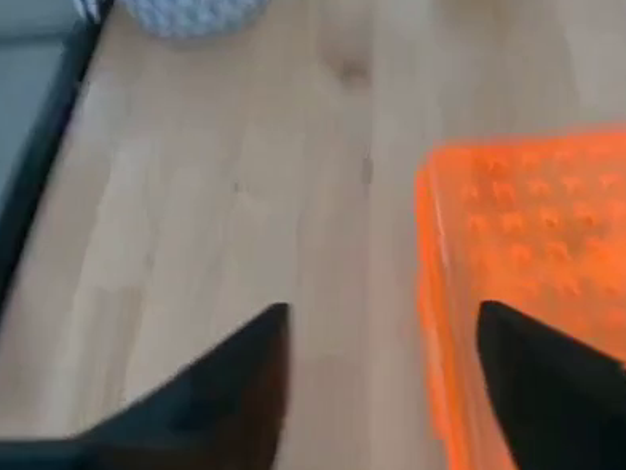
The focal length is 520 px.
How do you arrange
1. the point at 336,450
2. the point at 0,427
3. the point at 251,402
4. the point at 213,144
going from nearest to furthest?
1. the point at 251,402
2. the point at 336,450
3. the point at 0,427
4. the point at 213,144

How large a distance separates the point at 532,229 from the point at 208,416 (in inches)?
9.77

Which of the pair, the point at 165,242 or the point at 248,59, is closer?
the point at 165,242

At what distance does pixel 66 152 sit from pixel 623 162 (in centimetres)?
37.4

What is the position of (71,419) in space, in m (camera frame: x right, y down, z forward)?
(-0.136, 0.104, 0.299)

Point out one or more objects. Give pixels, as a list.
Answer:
- case [447, 355]

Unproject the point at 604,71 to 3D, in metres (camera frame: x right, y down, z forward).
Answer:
(0.203, -0.114, 0.350)

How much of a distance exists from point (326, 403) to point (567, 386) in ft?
0.709

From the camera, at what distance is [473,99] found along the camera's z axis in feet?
1.171

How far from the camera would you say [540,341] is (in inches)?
3.33

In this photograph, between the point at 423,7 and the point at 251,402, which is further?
the point at 423,7

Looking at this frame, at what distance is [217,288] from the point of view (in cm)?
32.1

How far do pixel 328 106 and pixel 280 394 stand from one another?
1.012 feet

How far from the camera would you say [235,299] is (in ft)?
1.029

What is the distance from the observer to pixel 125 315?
0.324 meters

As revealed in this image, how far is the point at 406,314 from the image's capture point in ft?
0.950

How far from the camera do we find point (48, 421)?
0.986 ft

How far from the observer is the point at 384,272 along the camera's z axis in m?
0.305
